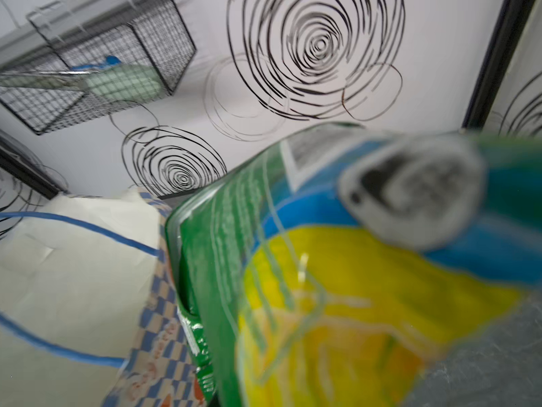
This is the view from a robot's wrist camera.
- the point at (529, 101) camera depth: 36.7 centimetres
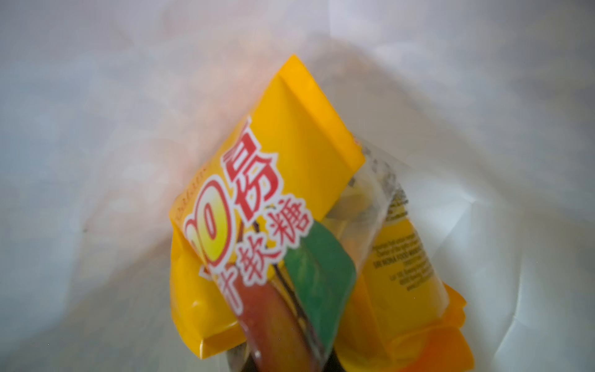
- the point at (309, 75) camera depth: 7.3 centimetres
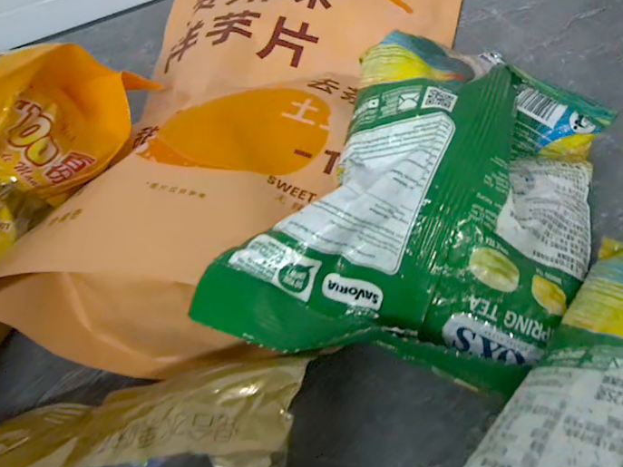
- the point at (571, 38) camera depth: 30.0 centimetres
